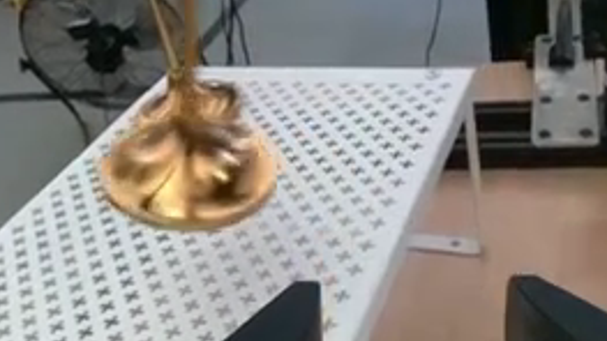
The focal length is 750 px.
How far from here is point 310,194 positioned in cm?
37.0

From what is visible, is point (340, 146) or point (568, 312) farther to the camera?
point (340, 146)

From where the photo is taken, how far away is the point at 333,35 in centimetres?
291.9

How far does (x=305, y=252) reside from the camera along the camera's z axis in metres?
0.332

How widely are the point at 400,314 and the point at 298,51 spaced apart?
2451mm

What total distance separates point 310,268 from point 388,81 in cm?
16.7

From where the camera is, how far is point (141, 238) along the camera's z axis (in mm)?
368

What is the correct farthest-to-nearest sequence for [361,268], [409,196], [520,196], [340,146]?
1. [520,196]
2. [340,146]
3. [409,196]
4. [361,268]

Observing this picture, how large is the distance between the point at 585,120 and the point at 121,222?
0.369 meters

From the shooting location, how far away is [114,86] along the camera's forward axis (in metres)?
2.495

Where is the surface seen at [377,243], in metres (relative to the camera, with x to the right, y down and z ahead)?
(0.033, 0.032, 0.326)

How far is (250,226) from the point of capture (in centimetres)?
35.6

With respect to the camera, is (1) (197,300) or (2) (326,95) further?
(2) (326,95)

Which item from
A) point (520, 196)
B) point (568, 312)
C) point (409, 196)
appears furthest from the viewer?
point (520, 196)

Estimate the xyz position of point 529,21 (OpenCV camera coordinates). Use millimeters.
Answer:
(275, -181, 895)

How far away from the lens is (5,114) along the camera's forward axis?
2.943m

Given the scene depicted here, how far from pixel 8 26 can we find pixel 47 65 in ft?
4.843

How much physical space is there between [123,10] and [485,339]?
2.129 m

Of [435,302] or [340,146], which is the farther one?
[435,302]

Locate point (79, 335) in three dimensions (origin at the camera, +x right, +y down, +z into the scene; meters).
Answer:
(-0.094, 0.069, 0.318)

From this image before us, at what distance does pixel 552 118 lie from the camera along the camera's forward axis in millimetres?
584

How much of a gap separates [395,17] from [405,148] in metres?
2.642

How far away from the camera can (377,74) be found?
45.8cm
